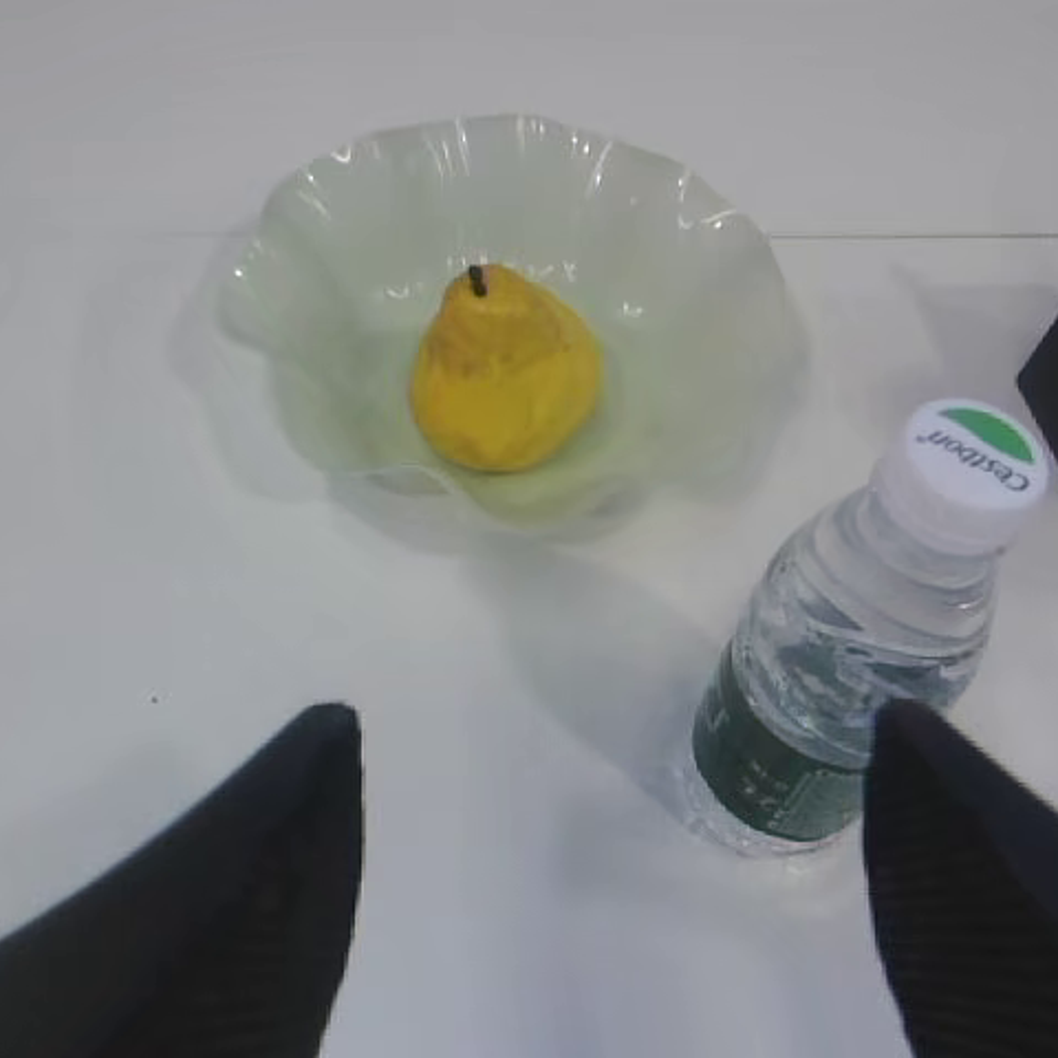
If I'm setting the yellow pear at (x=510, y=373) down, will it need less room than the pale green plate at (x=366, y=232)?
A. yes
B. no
A
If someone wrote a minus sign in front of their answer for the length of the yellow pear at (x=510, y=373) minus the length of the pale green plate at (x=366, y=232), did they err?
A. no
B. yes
A
